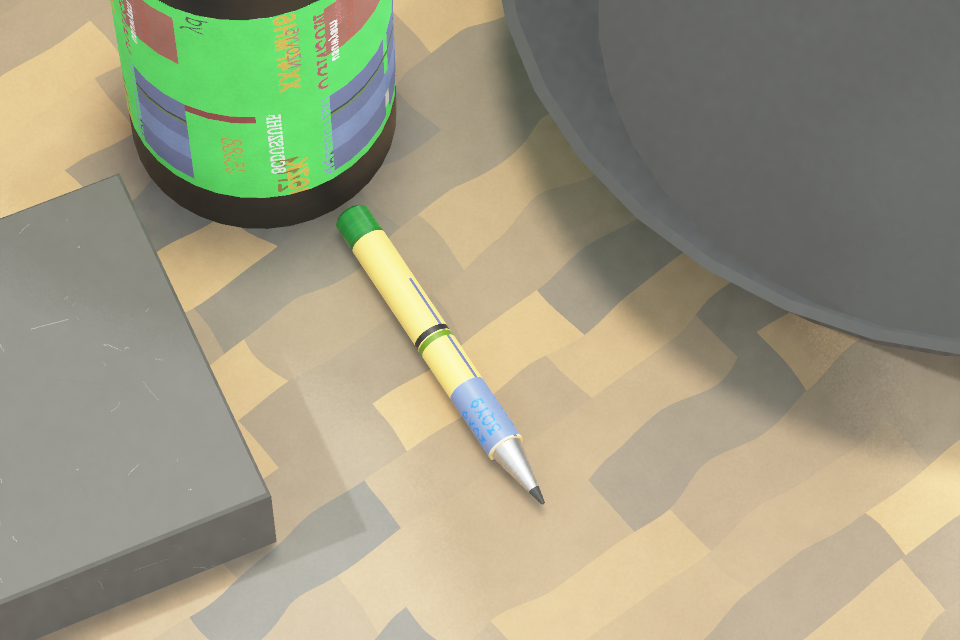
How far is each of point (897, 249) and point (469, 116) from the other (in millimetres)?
112

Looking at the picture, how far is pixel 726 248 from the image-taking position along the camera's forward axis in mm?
868

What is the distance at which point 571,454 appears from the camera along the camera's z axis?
0.845 m

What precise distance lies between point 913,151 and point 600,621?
5.83 inches

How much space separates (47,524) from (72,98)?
133mm

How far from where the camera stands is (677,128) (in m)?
0.885

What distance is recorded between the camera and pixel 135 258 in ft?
2.760

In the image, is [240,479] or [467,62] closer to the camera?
[240,479]

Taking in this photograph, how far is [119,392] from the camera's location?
0.824 metres

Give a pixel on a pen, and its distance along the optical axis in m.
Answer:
(437, 344), 0.850 m

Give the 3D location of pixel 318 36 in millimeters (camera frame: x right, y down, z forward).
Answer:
(-37, -64, 809)

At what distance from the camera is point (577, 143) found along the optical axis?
834mm

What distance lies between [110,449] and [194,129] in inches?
3.15

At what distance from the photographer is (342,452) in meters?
0.846

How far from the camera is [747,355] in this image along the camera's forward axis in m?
0.858

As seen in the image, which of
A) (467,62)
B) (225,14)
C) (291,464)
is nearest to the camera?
(225,14)

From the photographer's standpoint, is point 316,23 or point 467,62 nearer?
point 316,23

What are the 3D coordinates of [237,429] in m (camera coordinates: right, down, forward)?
(-0.056, 0.025, 0.820)
